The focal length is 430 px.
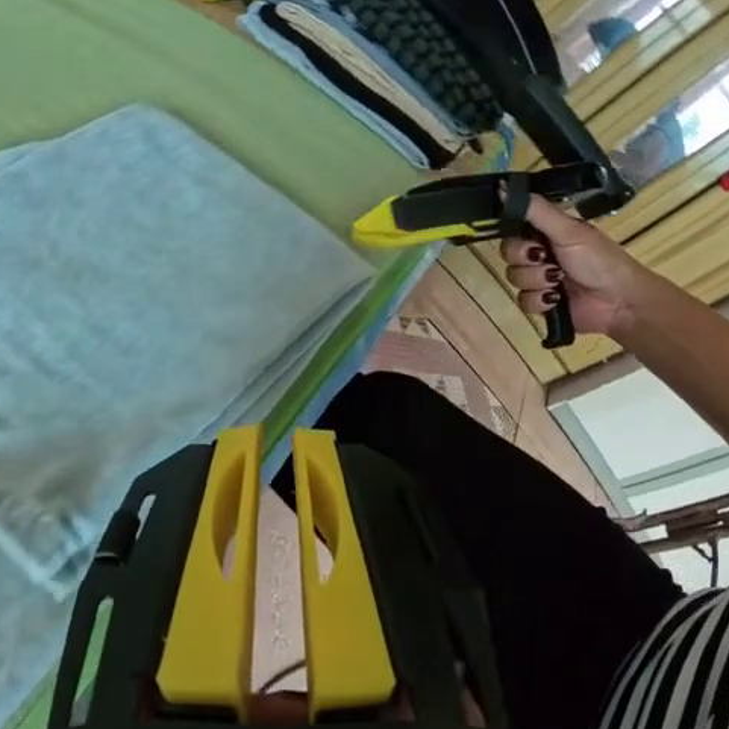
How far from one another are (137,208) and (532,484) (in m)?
0.382

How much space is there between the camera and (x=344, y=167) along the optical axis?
47.5 centimetres

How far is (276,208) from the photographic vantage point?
1.110 ft

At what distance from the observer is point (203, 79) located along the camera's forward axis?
1.429ft

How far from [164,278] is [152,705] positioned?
0.825ft

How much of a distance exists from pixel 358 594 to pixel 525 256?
276 mm

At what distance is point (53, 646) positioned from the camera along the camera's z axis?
12.5 centimetres

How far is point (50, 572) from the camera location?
0.141 metres

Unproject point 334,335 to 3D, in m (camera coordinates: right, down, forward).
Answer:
(-0.022, -0.021, 0.311)

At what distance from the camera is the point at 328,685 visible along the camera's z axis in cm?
5.4

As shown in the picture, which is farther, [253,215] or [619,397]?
[619,397]

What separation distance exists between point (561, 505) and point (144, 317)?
35.4 centimetres

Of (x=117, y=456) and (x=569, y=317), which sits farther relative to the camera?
(x=569, y=317)

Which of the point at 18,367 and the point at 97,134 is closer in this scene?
the point at 18,367

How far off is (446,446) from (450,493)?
1.73 inches

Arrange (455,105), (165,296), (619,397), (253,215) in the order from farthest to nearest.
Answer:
1. (619,397)
2. (455,105)
3. (253,215)
4. (165,296)

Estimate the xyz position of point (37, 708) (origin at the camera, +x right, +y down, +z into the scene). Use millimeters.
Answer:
(-138, 146, 106)

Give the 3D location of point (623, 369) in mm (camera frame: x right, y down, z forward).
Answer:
(1057, -21, 1604)

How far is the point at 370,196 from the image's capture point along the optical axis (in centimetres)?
46.5

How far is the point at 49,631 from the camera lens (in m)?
0.127

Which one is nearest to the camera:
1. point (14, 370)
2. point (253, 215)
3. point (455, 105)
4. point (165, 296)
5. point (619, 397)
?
point (14, 370)

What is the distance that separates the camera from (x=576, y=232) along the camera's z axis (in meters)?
0.273

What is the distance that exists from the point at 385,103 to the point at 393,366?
0.753 meters
